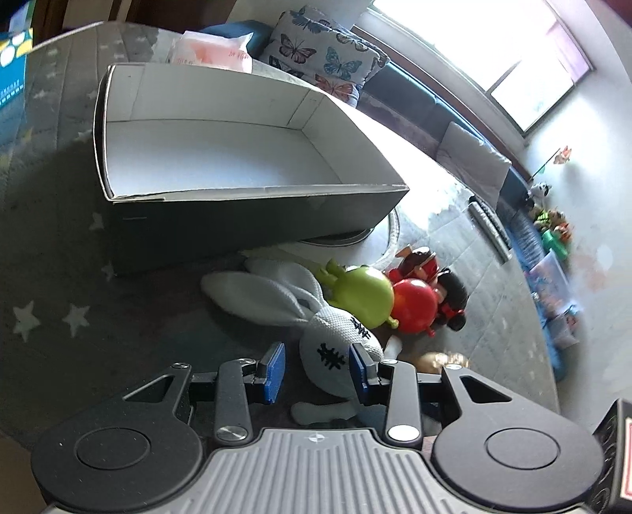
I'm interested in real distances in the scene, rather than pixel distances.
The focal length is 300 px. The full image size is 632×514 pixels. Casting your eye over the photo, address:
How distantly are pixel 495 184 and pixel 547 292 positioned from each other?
2.767 feet

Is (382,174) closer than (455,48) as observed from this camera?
Yes

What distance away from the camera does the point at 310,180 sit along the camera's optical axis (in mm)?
319

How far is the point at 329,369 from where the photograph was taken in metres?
0.16

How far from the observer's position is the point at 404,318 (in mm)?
242

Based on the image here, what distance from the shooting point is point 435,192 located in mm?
530

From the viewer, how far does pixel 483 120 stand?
2099 mm

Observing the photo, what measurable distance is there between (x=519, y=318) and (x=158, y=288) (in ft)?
1.85

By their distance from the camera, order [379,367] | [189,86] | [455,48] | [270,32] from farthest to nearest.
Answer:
[455,48] > [270,32] > [189,86] > [379,367]

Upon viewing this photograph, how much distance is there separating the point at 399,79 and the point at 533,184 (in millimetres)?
1585

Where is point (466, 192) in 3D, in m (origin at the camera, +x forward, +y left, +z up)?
(0.676, -0.391, 0.225)

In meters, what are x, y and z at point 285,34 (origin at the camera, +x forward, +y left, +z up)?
(1.162, 0.174, 1.307)

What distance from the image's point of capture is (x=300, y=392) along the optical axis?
0.622 feet

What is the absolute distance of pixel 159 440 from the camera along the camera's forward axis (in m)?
0.05

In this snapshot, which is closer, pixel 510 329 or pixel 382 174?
pixel 382 174

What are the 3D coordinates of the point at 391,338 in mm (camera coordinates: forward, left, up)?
(252, -66, -54)

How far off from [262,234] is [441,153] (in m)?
1.94

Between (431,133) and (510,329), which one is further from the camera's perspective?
(431,133)

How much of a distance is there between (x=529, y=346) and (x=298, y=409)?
1.552 feet

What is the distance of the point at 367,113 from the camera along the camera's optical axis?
1611mm

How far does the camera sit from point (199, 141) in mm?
260

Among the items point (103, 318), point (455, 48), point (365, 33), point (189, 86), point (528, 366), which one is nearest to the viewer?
point (103, 318)

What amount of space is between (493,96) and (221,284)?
10.189ft
